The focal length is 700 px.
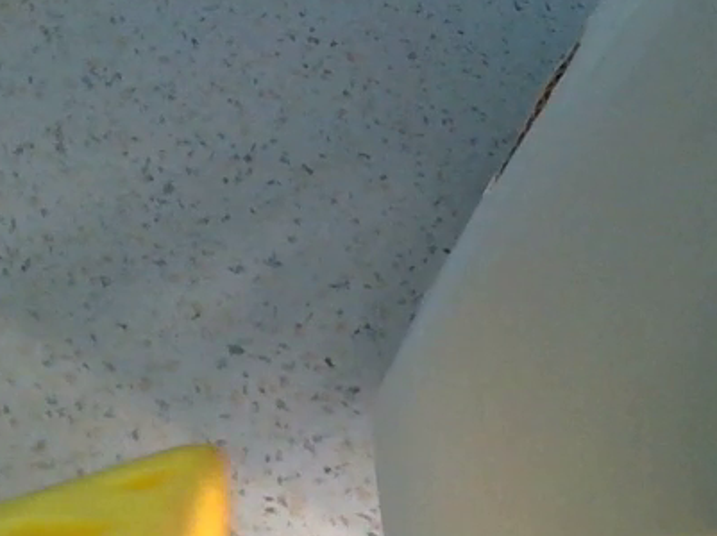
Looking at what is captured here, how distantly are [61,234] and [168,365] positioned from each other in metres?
0.052

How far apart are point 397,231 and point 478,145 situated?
0.052 metres

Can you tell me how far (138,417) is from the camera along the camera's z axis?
20.4 cm

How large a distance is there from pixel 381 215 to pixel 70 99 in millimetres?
111

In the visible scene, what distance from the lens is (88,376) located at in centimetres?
20.4

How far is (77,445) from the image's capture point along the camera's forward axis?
0.198 metres

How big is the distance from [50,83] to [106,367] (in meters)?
0.098

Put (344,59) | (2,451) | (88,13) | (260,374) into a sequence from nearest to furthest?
(2,451), (260,374), (88,13), (344,59)

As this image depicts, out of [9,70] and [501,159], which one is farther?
[501,159]

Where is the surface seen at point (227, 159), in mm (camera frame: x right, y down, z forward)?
(-44, -37, 238)

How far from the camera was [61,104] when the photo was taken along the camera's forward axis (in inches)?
9.05

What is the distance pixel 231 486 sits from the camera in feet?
0.669

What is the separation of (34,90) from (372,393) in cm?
14.8

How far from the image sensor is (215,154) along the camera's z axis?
0.238m

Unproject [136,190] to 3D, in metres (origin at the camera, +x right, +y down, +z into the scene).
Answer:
(-0.071, -0.025, 0.227)

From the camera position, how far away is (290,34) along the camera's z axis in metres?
0.263

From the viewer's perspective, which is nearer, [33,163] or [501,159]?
[33,163]

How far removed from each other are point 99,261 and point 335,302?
74 millimetres

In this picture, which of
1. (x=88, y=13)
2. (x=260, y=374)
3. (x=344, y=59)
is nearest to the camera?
(x=260, y=374)

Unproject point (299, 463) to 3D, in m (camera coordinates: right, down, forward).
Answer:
(-0.017, 0.058, 0.211)

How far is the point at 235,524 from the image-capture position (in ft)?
0.660

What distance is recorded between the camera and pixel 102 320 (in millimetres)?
210
